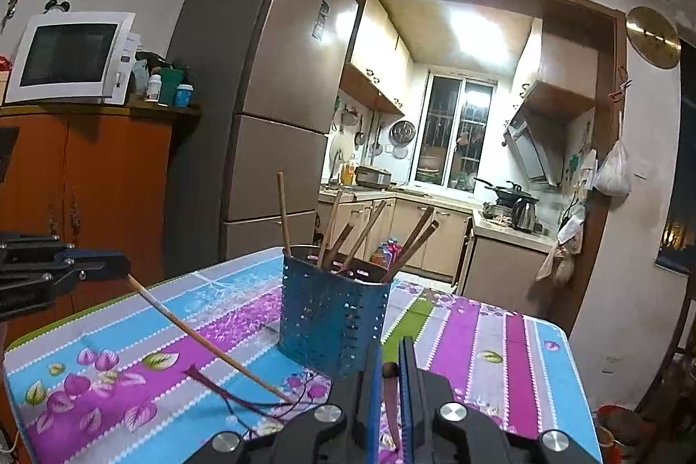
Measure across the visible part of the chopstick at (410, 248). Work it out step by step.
True span ≈ 9.0 cm
Endpoints: (381, 282), (436, 221)
Span in the image = sqrt((436 - 381)^2 + (282 - 221)^2) = 82 px
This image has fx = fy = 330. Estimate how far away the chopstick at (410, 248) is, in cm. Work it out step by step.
Distance = focal length * true span / span in the image = 330 * 9.0 / 82 = 36.2 cm
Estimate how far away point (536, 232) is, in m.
2.120
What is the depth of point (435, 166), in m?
3.540
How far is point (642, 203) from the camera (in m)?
1.179
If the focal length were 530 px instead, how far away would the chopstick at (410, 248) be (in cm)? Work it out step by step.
Distance = focal length * true span / span in the image = 530 * 9.0 / 82 = 58.2 cm
